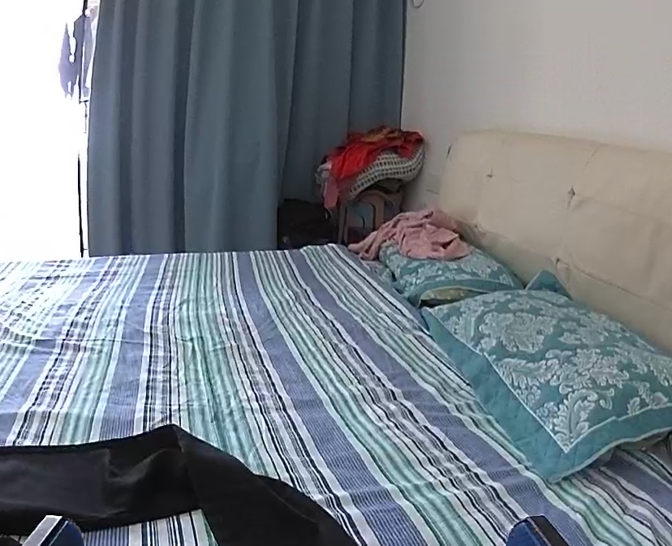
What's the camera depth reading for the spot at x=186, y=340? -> It's 104.7 centimetres away.
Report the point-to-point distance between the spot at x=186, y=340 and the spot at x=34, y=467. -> Around 52.9 centimetres.
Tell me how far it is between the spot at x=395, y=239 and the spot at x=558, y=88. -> approx 80.3 centimetres
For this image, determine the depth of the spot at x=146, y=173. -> The camera is 243.3 centimetres from the spot at x=146, y=173.
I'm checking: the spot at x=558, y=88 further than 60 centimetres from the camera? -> Yes
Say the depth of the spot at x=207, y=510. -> That's 48.5 centimetres.
